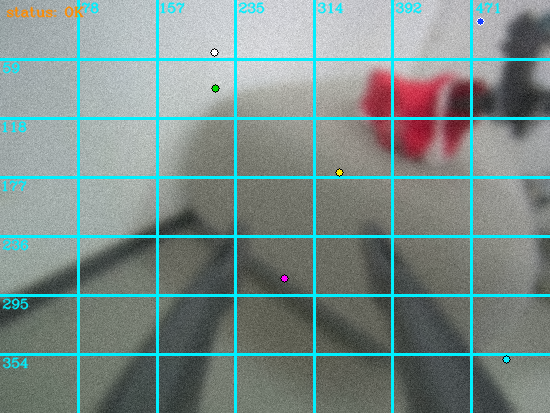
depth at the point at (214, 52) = 0.48 m
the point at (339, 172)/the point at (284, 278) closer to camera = the point at (339, 172)
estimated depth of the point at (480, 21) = 1.31 m
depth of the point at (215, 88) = 0.53 m
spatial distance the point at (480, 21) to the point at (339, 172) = 1.62 m
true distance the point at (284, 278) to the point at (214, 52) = 0.40 m
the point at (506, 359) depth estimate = 0.55 m
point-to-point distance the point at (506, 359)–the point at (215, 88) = 0.85 m
